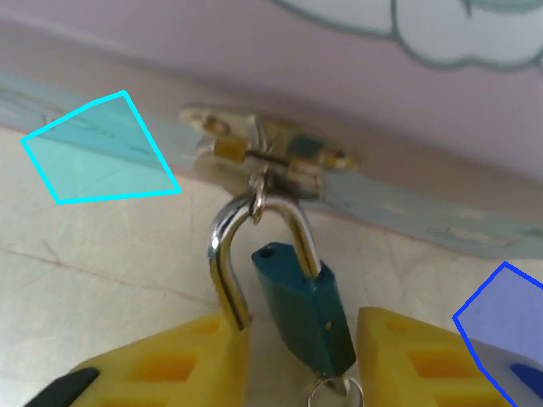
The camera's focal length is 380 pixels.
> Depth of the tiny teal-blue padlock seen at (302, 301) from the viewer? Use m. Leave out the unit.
0.079
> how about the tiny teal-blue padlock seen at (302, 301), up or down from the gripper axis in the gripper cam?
up
